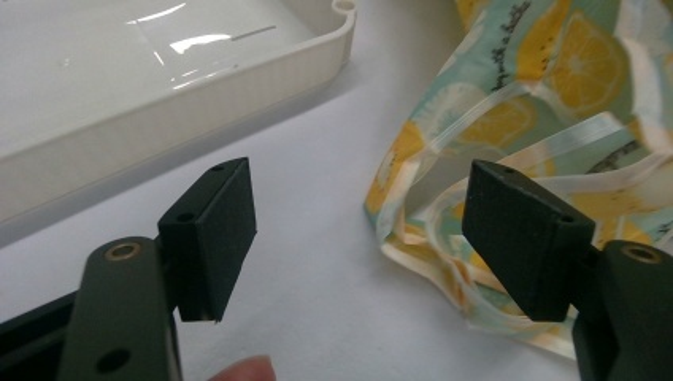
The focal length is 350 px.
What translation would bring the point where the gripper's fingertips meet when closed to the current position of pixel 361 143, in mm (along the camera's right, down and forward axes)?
(10, -23, 98)

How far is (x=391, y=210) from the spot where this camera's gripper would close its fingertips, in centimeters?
5.6

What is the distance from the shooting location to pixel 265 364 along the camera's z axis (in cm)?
14.0

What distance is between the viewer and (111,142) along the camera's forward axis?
16.4cm

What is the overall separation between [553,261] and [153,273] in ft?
0.269

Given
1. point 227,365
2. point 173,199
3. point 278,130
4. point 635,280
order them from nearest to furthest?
point 635,280
point 227,365
point 173,199
point 278,130

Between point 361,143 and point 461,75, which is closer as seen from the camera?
point 461,75

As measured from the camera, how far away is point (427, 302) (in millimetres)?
159

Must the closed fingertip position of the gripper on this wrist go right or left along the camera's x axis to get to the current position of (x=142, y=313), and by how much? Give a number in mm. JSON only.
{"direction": "left", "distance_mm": 36}

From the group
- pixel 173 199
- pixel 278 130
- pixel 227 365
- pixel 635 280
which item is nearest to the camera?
pixel 635 280

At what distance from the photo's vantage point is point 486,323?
15.0cm

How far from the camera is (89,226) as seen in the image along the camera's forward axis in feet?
0.540

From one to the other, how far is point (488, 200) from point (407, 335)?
83mm

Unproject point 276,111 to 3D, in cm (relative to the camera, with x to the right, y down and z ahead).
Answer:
(-3.7, -4.9, 21.3)

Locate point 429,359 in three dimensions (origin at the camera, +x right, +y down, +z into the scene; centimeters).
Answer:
(3.9, 7.2, 14.6)

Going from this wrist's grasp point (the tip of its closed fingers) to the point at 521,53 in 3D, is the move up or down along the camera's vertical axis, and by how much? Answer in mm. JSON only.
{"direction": "up", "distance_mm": 55}

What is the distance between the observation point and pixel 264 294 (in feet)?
0.508

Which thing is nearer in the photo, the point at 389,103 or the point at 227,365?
the point at 227,365

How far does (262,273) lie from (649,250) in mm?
136

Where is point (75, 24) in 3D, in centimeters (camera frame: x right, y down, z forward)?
(-18.1, -11.5, 23.7)

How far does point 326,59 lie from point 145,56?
123 mm

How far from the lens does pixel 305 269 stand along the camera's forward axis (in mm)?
163

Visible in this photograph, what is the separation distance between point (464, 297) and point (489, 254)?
68 millimetres

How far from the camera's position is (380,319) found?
0.153 m

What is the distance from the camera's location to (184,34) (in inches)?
9.52

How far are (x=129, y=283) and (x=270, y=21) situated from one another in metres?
0.243

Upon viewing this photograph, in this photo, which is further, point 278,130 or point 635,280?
point 278,130
